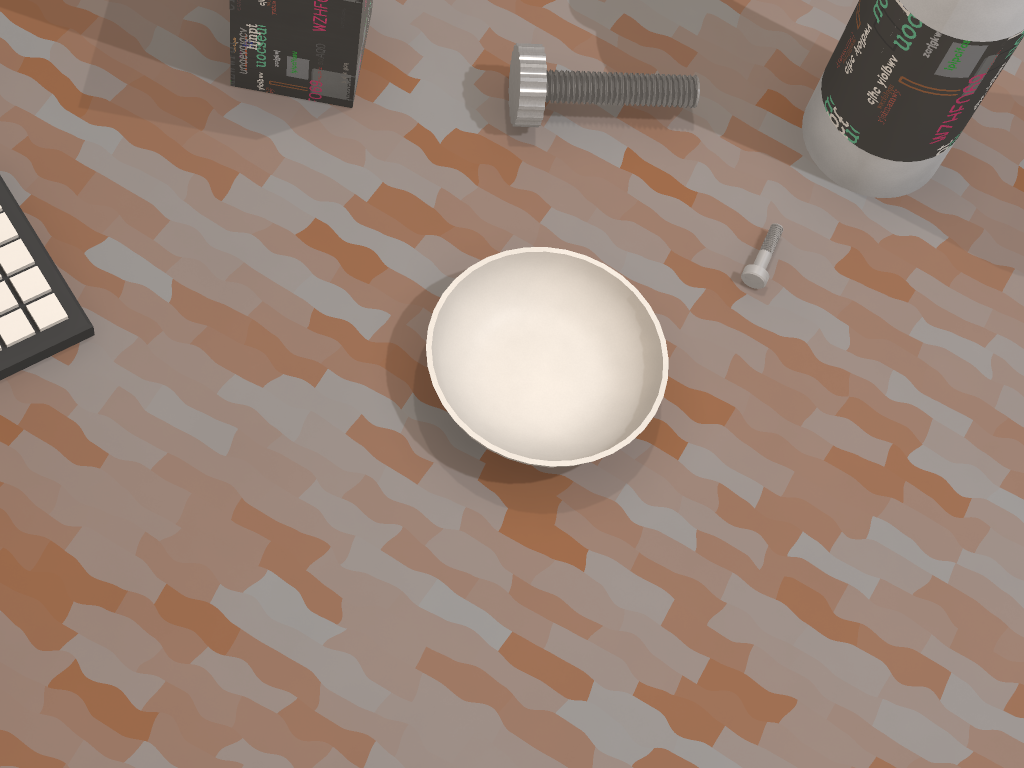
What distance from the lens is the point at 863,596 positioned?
0.943 m

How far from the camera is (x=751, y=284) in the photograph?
1014 millimetres

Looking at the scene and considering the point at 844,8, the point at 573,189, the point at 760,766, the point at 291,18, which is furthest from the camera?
the point at 844,8

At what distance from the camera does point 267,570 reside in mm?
904

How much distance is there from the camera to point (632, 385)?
0.965m

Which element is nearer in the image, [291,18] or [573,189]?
[291,18]

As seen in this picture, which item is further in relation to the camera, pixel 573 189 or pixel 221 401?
pixel 573 189

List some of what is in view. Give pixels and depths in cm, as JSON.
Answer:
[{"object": "bolt", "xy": [587, 87], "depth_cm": 102.5}]

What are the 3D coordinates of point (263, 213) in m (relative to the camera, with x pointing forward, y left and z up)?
(0.995, 0.140, 0.096)

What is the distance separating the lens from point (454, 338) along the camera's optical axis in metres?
0.962

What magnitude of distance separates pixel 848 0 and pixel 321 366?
1.402 feet

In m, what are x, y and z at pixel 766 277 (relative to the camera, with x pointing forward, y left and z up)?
(1.007, -0.146, 0.061)

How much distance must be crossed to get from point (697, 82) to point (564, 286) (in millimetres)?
155

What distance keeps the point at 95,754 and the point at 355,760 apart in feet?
0.412

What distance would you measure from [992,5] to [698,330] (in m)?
0.238

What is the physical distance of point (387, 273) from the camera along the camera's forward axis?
989mm

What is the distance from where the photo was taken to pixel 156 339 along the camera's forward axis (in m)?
0.952

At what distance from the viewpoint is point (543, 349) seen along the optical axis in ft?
3.205
